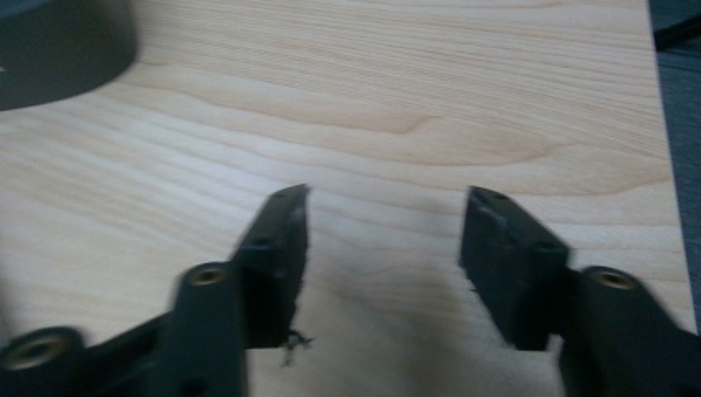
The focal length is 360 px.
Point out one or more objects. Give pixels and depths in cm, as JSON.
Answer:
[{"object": "tray", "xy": [60, 43], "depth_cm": 15.5}]

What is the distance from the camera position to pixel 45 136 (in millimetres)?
160

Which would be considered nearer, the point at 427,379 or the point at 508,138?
the point at 427,379

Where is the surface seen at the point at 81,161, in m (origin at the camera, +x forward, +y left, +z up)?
(0.152, 0.114, 0.016)

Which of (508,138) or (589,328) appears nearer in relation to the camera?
(589,328)

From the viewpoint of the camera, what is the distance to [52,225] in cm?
13.6

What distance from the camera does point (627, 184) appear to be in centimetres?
13.4

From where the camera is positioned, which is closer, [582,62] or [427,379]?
[427,379]

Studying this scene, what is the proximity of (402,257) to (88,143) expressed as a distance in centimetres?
14.4

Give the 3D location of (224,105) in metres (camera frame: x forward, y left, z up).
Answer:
(0.164, 0.058, 0.043)

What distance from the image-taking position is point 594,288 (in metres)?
0.064

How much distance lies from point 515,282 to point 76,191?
16.2cm

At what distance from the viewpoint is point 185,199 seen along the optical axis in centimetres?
14.0

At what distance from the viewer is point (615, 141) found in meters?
0.144

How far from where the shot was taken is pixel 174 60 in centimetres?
18.2

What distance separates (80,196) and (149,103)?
0.170ft

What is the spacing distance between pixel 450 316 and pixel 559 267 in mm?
51

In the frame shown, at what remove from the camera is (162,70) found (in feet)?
0.586
